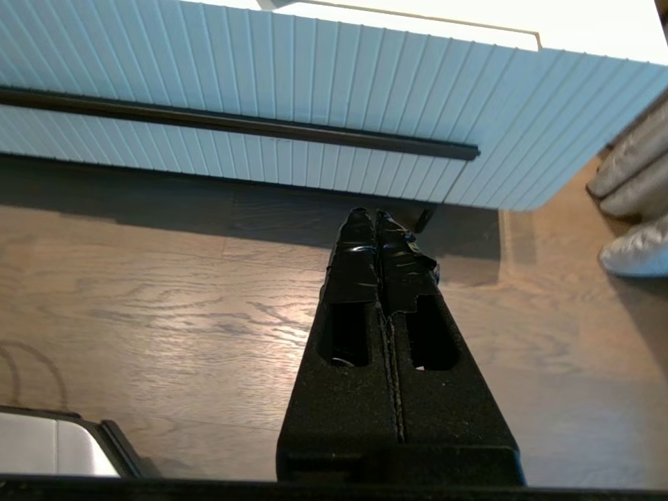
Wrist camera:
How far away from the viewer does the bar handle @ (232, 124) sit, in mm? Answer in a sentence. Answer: Measured from the camera, the bar handle @ (232, 124) is 545 millimeters away.
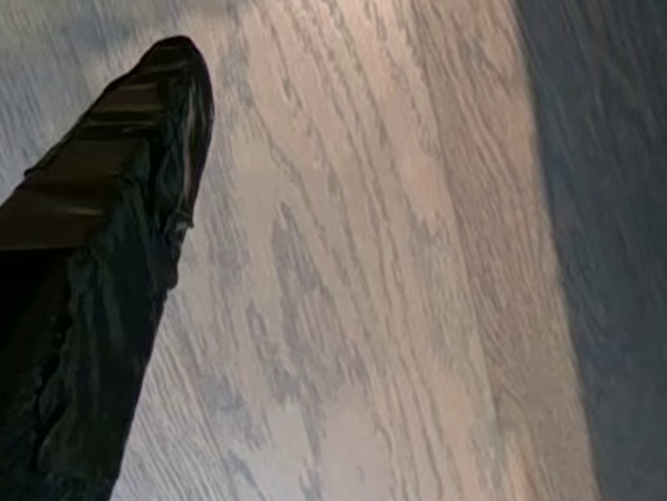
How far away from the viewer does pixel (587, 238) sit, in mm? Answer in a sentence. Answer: Measured from the camera, pixel (587, 238) is 472 millimeters away.
